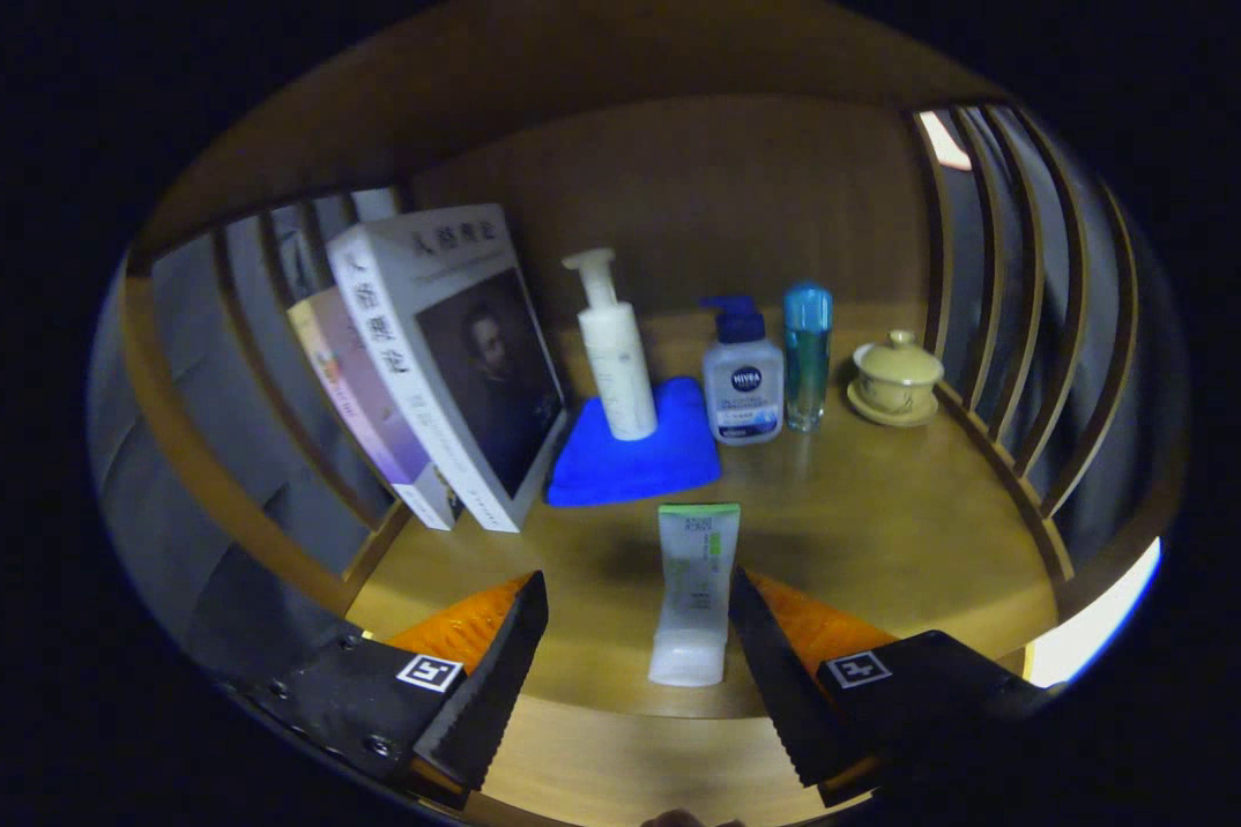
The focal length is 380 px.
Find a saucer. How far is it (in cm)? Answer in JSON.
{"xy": [900, 421], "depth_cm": 27.6}
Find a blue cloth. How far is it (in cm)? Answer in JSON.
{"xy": [634, 455], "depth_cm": 30.2}
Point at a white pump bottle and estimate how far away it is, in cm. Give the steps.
Location: (614, 348)
Edge pixels: (585, 353), (640, 338)
Apparent size = sqrt((640 - 585)^2 + (353 - 338)^2) = 57 px
Real size ≈ 4.5 cm
Depth = focal length * real size / apparent size = 380 * 4.5 / 57 = 30.0 cm
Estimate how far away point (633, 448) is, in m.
0.31
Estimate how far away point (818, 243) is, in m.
0.28
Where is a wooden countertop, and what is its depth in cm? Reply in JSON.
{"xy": [900, 533], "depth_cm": 20.7}
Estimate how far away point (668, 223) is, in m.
0.30
